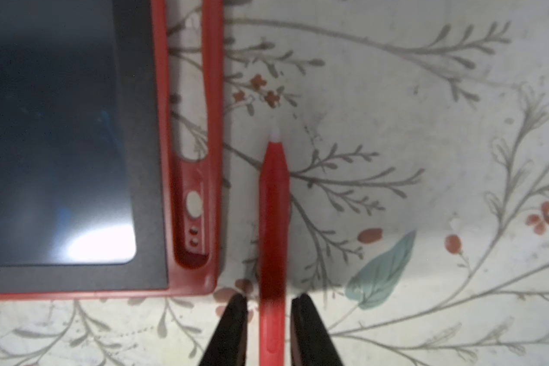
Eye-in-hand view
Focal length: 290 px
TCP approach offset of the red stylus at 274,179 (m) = 0.010
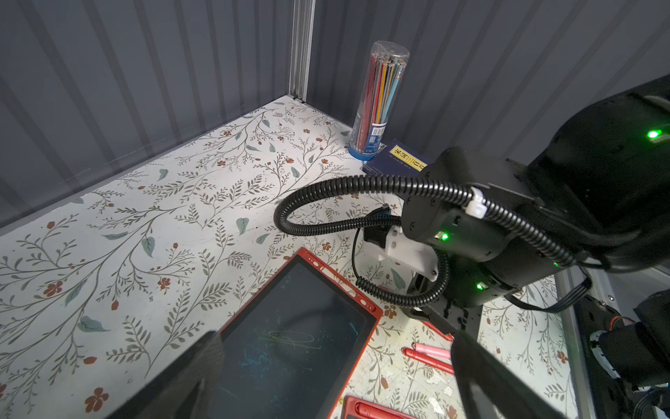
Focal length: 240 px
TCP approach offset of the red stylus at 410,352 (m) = 0.121
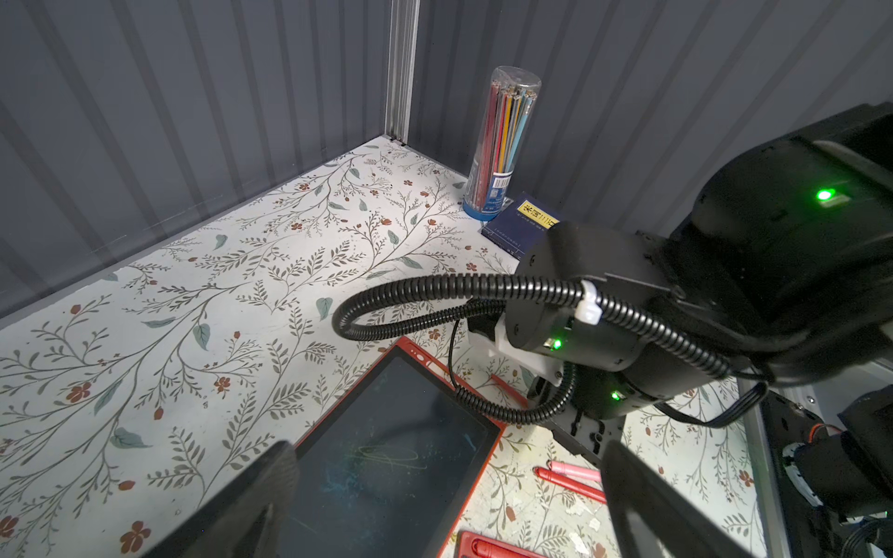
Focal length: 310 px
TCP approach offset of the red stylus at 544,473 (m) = 0.123
